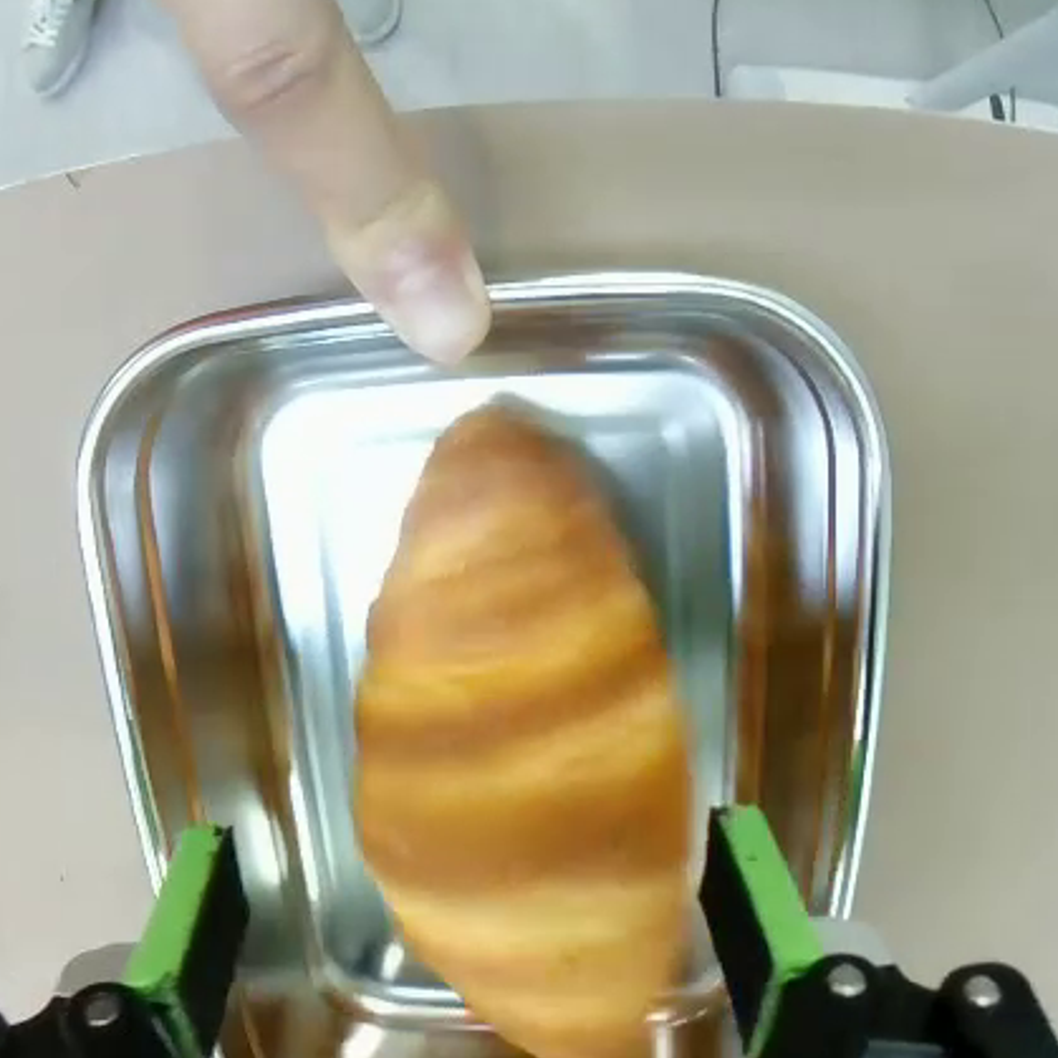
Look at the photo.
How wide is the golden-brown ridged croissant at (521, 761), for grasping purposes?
Measured across, the golden-brown ridged croissant at (521, 761) comes to 2.3 inches.
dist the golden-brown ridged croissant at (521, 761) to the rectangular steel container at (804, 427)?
The distance of the golden-brown ridged croissant at (521, 761) from the rectangular steel container at (804, 427) is about 2.9 inches.
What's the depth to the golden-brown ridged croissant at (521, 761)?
The camera is separated from the golden-brown ridged croissant at (521, 761) by 5.8 inches.
